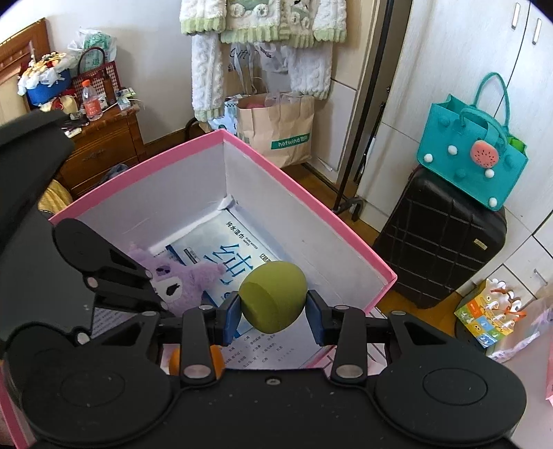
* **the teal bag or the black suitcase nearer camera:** the teal bag
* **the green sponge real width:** 1.6 inches
